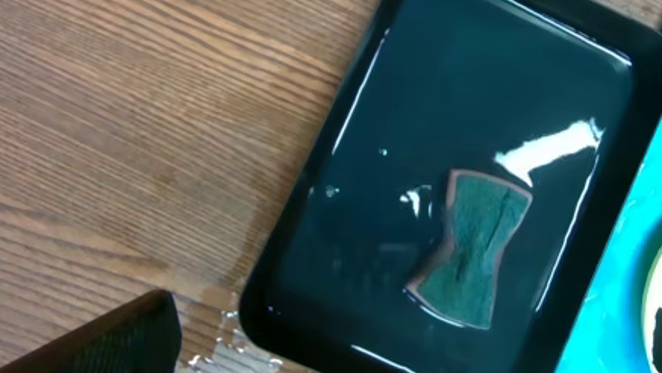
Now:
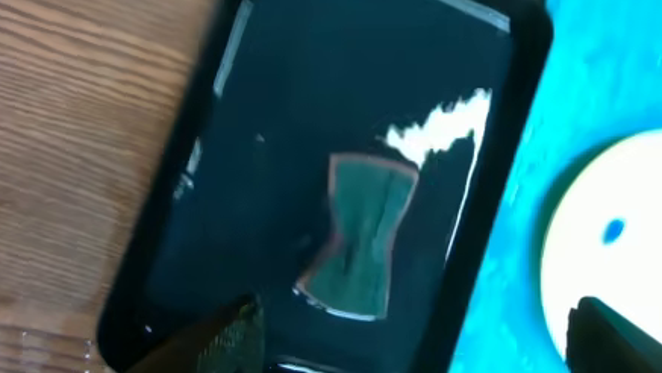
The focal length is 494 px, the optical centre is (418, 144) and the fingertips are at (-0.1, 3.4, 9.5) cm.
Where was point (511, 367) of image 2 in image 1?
out of view
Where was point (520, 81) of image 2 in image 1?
[638, 117]
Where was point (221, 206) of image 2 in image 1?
[347, 206]
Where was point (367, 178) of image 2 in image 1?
[485, 194]
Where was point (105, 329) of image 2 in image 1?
[245, 302]
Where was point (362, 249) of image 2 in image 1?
[474, 260]
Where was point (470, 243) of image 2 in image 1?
[578, 268]
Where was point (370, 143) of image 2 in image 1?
[488, 162]
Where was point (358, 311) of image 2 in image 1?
[464, 319]
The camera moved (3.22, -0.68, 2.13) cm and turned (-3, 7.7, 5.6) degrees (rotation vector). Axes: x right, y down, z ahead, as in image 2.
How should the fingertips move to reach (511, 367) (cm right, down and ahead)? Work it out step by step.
Match in image 1: out of view, so can't triangulate
Depth by eye ~ 32.9 cm
Right of the camera = (x - centre x) * depth / focal length = (511 - 418) * 32.9 / 494 = 6.2 cm
Down from the camera = (y - centre y) * depth / focal length = (367 - 144) * 32.9 / 494 = 14.9 cm
From the fingertips = (right, down, depth) - fingertips = (6.2, 14.9, 32.9) - (-0.1, 3.4, 9.5) = (6.3, 11.5, 23.4) cm
Between the fingers? no
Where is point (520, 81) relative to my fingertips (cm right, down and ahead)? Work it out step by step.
Match in image 1: (638, 117)
Lens distortion: small
Corrected for the turn = (638, 117) rotated by (3, -7.7, -5.6) degrees = (559, 76)
Shift in x = 559 - 520 = 39 px
Pixels from centre = 559 - 418 = 141 px
Depth = (focal length * move right - pixels from centre * move ahead) / shift = (494 * 3.22 - 141 * 2.13) / 39 = (1590.68 - 300.33) / 39 = 1290.35 / 39 = 33.1 cm
Right of the camera = (x - centre x) * depth / focal length = (520 - 418) * 33.1 / 494 = 6.8 cm
Down from the camera = (y - centre y) * depth / focal length = (81 - 144) * 33.1 / 494 = -4.2 cm
From the fingertips = (right, down, depth) - fingertips = (6.8, -4.2, 33.1) - (-0.1, 3.4, 9.5) = (6.9, -7.6, 23.6) cm
Between the fingers? no
